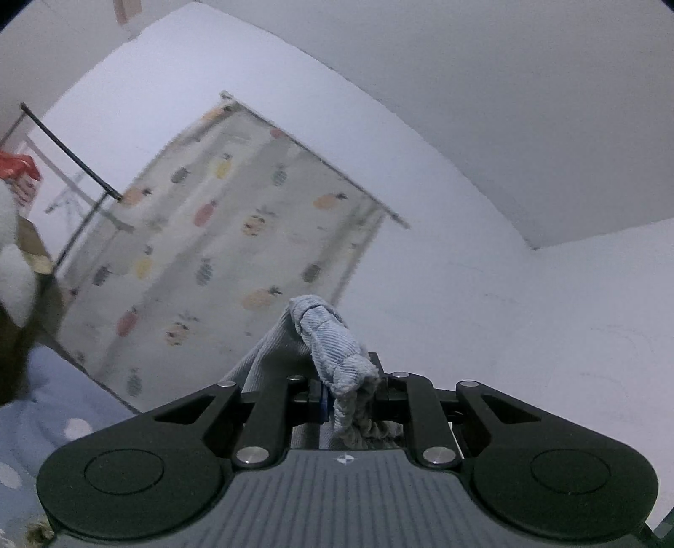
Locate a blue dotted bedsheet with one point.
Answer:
[46, 422]

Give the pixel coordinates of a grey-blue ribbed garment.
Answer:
[333, 350]

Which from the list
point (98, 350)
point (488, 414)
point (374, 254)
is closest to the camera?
point (488, 414)

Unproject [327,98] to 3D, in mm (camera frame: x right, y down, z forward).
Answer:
(-103, -1149, 1609)

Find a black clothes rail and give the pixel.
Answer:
(68, 152)

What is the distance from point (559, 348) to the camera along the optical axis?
4.320 feet

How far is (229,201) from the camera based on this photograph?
1329 millimetres

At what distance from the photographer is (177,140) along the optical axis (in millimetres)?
1279

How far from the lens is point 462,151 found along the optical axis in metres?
1.680

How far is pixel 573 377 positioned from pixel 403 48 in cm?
184.9

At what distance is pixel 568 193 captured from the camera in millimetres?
1392

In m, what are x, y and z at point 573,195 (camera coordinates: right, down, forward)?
(1.299, -0.548, 1.371)

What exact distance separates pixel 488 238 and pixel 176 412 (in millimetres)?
2020

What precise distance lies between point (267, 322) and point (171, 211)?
67.7cm

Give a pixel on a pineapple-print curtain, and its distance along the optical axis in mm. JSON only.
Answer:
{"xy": [236, 240], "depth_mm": 1315}

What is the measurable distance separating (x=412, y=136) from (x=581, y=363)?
1.602 m

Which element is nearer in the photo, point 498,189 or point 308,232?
point 308,232

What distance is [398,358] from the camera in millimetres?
1494

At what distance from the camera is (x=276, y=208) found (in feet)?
4.595

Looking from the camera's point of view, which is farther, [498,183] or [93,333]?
[498,183]

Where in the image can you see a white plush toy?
(13, 261)

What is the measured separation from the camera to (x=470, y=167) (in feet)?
5.734
